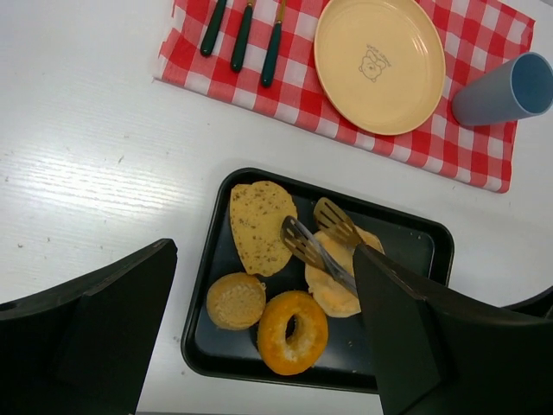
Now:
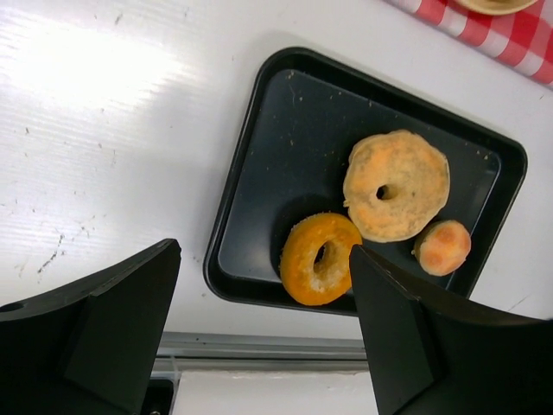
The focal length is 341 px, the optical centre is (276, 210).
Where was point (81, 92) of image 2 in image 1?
[91, 209]
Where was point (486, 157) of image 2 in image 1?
[419, 237]
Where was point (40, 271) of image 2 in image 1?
hidden
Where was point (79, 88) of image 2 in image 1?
[89, 207]
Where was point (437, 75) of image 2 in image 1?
[362, 178]
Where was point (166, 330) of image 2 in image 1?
[149, 410]
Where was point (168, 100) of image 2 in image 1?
[154, 211]
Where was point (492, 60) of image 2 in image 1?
[404, 164]
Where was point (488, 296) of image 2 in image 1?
hidden
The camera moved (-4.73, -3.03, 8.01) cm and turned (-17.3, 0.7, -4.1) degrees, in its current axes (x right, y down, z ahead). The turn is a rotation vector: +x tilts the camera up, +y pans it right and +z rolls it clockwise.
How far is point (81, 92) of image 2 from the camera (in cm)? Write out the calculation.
Same point in image 1: (91, 209)
Lens distortion: small
Without the rotation = (91, 209) rotated by (17.3, -0.7, 4.1) degrees = (80, 88)
Disparity in y = 88 - 92 = -4 px, too small to triangulate
Estimated depth ~ 26.2 cm
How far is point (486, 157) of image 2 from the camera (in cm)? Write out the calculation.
Same point in image 1: (419, 237)
Lens distortion: small
Without the rotation = (419, 237) rotated by (17.3, -0.7, 4.1) degrees = (418, 143)
Disparity in x = 418 - 486 = -68 px
Pixels from centre = 418 - 276 = 142 px
Depth = (focal length * move right - pixels from centre * move ahead) / disparity = (341 * (-4.73) - 142 * 8.01) / (-68) = (-1612.93 - 1137.42) / (-68) = -2750.35 / (-68) = 40.4 cm
